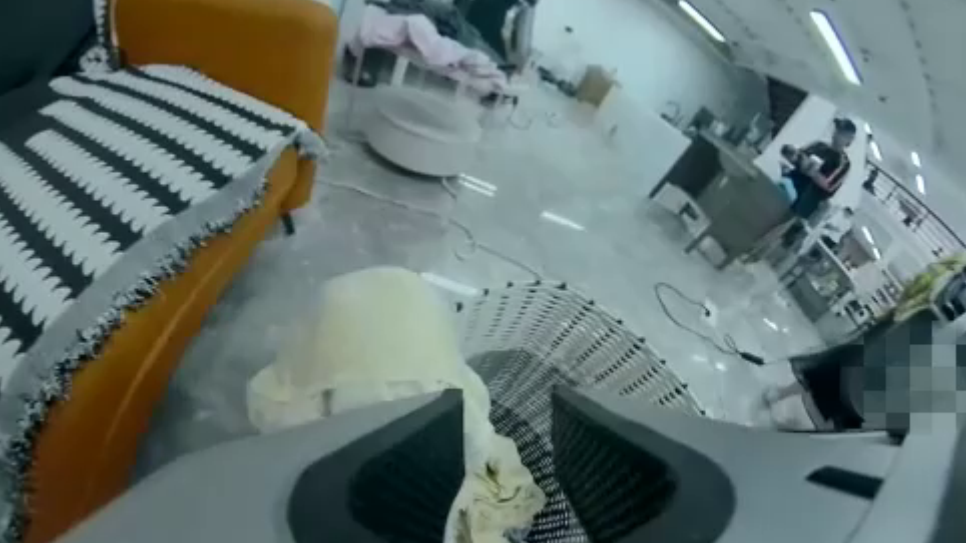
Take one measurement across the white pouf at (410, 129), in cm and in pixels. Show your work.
Physical span ≈ 35.8 cm
Opposite edges: (371, 119), (474, 146)
Span in pixels = √((474 − 371)² + (146 − 119)²) = 106 px
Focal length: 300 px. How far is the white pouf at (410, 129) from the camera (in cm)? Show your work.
Depth = focal length × physical span / span in pixels = 300 × 35.8 / 106 = 101.3 cm
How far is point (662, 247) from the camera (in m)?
1.676
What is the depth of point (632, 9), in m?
4.054
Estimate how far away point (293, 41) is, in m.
0.336
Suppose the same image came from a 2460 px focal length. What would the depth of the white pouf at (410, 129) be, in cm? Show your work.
Depth = focal length × physical span / span in pixels = 2460 × 35.8 / 106 = 830.8 cm
